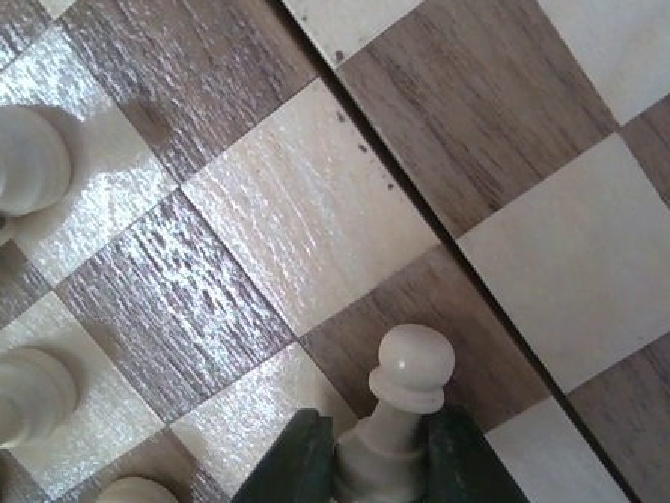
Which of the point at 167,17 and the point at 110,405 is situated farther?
the point at 110,405

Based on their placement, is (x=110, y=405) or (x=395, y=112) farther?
(x=110, y=405)

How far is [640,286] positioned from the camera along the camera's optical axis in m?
0.086

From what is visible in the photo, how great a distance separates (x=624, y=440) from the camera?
0.093m

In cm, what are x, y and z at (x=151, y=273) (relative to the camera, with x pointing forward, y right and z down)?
(9.8, -3.0, 0.3)

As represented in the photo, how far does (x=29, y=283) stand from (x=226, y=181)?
0.040m

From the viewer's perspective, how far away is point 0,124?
8.7 cm

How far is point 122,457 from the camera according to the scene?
109mm

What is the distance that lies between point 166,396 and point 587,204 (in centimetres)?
7.6

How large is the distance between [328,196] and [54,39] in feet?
0.156

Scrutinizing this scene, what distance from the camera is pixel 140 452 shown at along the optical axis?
0.108 m

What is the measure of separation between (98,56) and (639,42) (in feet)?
0.257

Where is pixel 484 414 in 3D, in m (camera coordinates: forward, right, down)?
(0.095, 0.024, 0.026)

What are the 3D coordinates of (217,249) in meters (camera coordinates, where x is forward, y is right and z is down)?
(0.095, -0.018, 0.000)

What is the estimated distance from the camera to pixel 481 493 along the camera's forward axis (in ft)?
0.210

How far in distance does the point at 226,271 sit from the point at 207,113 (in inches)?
0.98

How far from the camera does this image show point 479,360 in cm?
9.3

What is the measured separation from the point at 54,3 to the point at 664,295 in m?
0.101

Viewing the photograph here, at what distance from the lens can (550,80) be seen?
0.080 metres

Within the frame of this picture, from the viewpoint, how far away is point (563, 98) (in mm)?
80
